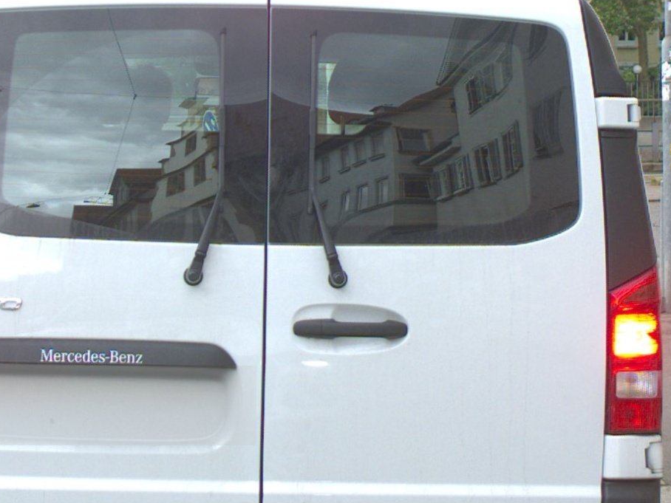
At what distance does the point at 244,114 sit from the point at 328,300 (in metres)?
0.44

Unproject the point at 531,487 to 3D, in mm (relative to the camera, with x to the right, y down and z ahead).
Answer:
(424, 509, 5534)

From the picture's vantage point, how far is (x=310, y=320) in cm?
544

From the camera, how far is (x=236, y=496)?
5.47 meters

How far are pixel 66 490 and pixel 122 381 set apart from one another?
0.87ft

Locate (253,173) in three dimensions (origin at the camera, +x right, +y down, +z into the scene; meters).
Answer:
(-0.18, -0.17, 5.45)

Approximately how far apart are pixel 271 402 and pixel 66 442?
0.45 meters

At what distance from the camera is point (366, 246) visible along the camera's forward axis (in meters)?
5.43

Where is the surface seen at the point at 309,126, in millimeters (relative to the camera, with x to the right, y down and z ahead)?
(-57, -267, 5460)

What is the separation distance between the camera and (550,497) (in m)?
5.52

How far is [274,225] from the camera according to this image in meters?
5.38

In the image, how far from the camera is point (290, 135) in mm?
5467

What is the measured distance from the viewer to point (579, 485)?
5518mm

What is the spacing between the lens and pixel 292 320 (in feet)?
17.8

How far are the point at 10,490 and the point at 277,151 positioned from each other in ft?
3.03

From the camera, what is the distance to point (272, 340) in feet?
17.9
